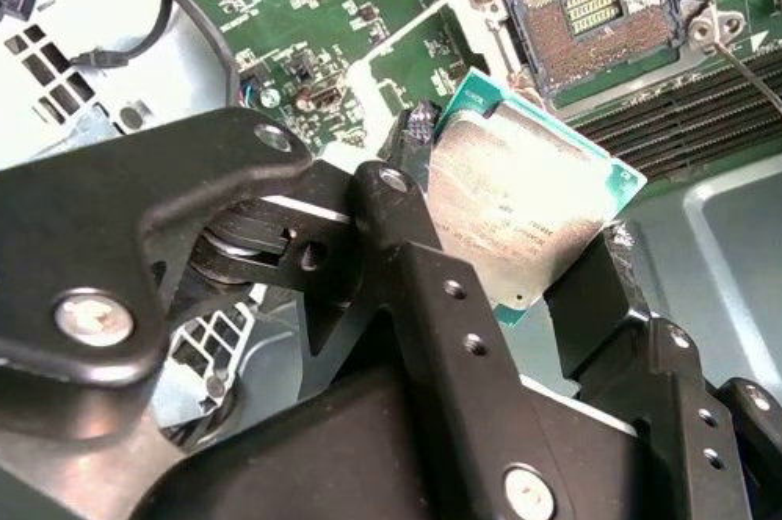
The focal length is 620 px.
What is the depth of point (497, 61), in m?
0.242
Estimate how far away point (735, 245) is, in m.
0.253
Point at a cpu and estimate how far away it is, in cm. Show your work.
Pixel: (517, 191)
Opposite edges: (438, 123), (578, 254)
Size in pixels = sqrt((578 - 438)^2 + (254 - 123)^2) = 192 px
Actual size ≈ 4.6 cm
Distance = focal length * actual size / size in pixels = 620 * 4.6 / 192 = 14.9 cm
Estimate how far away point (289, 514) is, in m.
0.062
